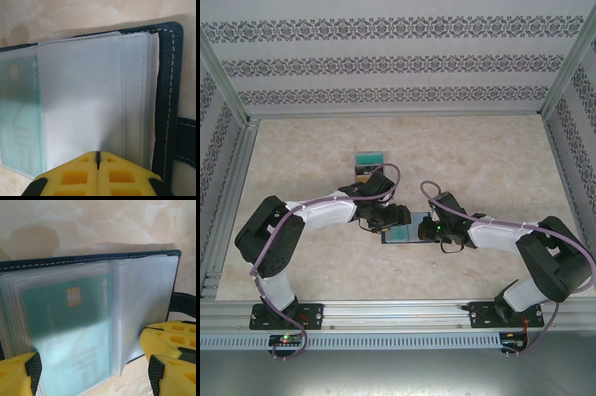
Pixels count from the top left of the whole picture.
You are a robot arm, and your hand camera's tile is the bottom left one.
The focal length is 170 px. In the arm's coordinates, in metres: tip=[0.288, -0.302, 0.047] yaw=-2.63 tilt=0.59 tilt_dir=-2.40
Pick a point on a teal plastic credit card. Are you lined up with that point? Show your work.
Teal plastic credit card: pixel (67, 325)
Spot straight below the gripper: (79, 346)
Gap right in the picture ≈ -0.009 m
Gap up in the picture ≈ 0.017 m
Picture right, in the arm's axes = (cos(yaw), sin(yaw)) = (cos(-2.63), sin(-2.63)) = (-0.872, -0.490)
Picture up, in the arm's axes = (-sin(yaw), cos(yaw)) = (0.490, -0.872)
Move = gap right · picture right + gap up · picture up = -0.009 · (-0.872, -0.490) + 0.017 · (0.490, -0.872) = (0.016, -0.010) m
Target = tip + move = (0.288, -0.302) + (0.016, -0.010) = (0.304, -0.312) m
Distance to move = √(0.016² + (-0.010)²) = 0.019 m
Lined up (within 0.02 m)? 0.019 < 0.02, so yes
